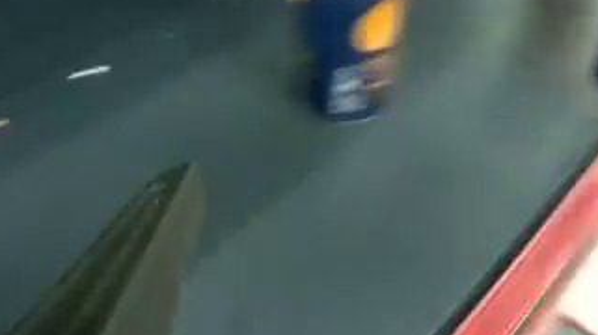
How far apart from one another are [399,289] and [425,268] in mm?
21

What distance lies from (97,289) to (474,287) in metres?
0.288

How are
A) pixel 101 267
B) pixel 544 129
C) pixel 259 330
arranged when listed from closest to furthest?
pixel 101 267
pixel 259 330
pixel 544 129

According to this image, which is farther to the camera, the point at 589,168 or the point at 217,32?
the point at 217,32

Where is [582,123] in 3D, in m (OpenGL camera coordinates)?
(0.210, 0.033, -0.435)

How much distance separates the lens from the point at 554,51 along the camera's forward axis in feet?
1.635

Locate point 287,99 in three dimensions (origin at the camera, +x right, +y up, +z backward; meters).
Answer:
(-0.007, 0.051, -0.478)

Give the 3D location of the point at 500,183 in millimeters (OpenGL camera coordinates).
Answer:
(136, -11, -402)

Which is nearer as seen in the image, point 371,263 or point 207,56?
point 371,263

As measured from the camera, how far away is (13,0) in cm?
39.3

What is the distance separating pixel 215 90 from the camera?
0.495 meters

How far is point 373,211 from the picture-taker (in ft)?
1.303

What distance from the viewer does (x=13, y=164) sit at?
1.425ft

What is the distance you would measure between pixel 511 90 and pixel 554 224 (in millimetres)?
132

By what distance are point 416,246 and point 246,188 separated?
12.2cm

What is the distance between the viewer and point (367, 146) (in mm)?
439

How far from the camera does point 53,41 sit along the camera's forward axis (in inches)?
16.52

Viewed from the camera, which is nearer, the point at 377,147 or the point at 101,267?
the point at 101,267

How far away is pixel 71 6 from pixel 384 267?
10.13 inches

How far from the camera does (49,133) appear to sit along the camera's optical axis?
44.4 cm

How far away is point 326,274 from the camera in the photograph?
0.367 metres

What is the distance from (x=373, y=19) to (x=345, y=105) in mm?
72

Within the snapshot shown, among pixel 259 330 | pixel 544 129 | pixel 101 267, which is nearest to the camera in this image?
pixel 101 267
